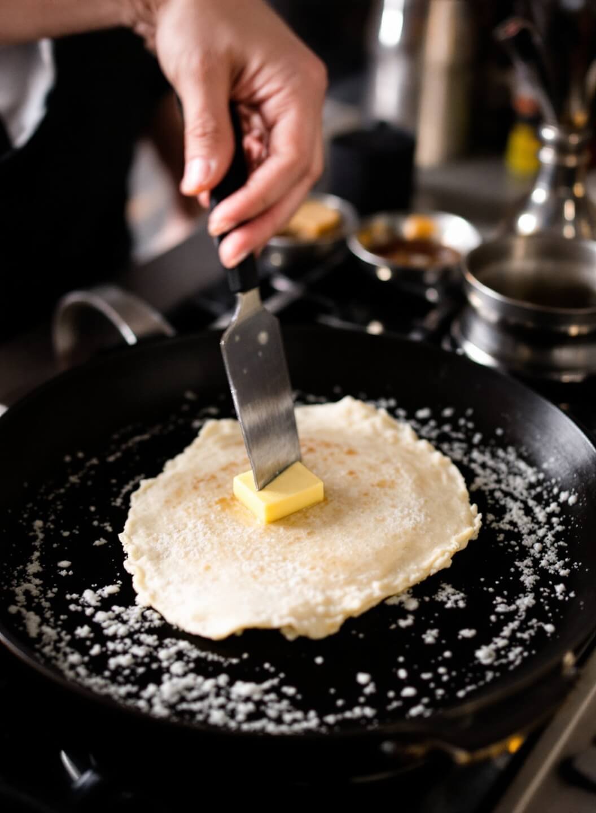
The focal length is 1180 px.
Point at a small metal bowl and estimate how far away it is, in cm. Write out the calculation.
Pixel: (413, 275)
Edge pixels: (348, 247), (475, 247)
Size in pixels = 475 − 348 = 127 px
Physical size ≈ 9.5 cm
Distance = focal length × physical size ÷ size in pixels = 1180 × 9.5 ÷ 127 = 88.3 cm
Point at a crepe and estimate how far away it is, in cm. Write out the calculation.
Pixel: (308, 545)
Edge pixels: (125, 565), (467, 492)
Size in pixels = √((467 − 125)² + (565 − 492)²) = 350 px
Physical size ≈ 18.1 cm
Distance = focal length × physical size ÷ size in pixels = 1180 × 18.1 ÷ 350 = 61.0 cm
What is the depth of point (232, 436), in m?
0.68
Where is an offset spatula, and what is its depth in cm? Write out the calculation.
Pixel: (256, 355)
Edge pixels: (230, 108), (272, 479)
Size in pixels = √((272 − 230)² + (479 − 108)²) = 373 px
Physical size ≈ 19.7 cm
Distance = focal length × physical size ÷ size in pixels = 1180 × 19.7 ÷ 373 = 62.3 cm
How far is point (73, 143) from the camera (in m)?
0.83
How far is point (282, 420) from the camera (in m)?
0.63
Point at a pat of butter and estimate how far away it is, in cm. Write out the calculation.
Pixel: (280, 493)
Edge pixels: (238, 498), (322, 487)
Size in pixels = √((322 − 238)² + (498 − 487)²) = 85 px
Physical size ≈ 4.4 cm
Distance = focal length × physical size ÷ size in pixels = 1180 × 4.4 ÷ 85 = 61.1 cm
